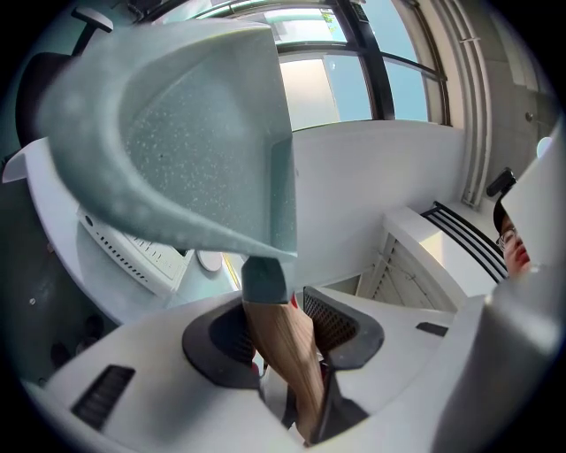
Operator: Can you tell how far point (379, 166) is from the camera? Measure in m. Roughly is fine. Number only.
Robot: 1.19
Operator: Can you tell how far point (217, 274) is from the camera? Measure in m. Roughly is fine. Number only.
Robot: 0.51
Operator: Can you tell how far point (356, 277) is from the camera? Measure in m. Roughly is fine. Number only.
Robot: 2.55
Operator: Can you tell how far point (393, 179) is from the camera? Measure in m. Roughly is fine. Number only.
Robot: 1.27
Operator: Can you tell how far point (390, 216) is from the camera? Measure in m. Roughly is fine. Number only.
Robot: 1.44
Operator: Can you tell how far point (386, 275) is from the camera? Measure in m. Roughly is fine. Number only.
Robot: 2.00
